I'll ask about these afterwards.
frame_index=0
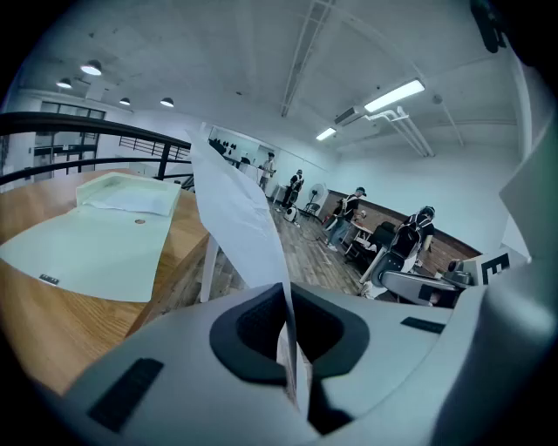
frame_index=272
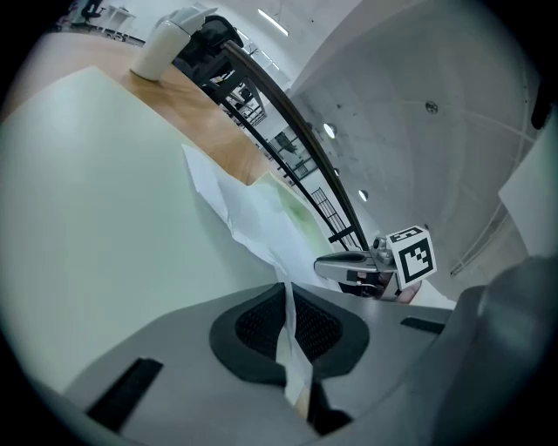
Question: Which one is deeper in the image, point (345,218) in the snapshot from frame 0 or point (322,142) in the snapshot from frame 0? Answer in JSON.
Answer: {"result": "point (322,142) in the snapshot from frame 0"}

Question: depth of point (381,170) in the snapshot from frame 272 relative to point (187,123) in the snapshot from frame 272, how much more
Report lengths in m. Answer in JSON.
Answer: {"result_m": 3.5}

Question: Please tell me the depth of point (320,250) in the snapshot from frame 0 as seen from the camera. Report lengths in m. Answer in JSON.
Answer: {"result_m": 2.7}

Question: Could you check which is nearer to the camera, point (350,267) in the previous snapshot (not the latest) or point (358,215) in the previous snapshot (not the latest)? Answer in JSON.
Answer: {"result": "point (350,267) in the previous snapshot (not the latest)"}

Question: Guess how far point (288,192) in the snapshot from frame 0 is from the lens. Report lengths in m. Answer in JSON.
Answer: {"result_m": 5.1}

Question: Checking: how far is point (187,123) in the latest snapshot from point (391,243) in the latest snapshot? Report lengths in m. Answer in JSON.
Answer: {"result_m": 0.4}

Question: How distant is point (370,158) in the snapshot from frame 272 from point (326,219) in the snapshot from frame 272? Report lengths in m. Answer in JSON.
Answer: {"result_m": 4.3}

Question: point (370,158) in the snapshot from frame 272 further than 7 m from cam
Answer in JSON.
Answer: {"result": false}

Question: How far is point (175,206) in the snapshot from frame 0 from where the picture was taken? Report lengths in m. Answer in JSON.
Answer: {"result_m": 0.4}

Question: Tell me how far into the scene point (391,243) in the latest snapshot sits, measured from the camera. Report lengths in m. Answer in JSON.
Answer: {"result_m": 0.2}

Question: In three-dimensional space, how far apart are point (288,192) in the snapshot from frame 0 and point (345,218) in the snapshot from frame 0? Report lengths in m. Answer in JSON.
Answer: {"result_m": 2.8}

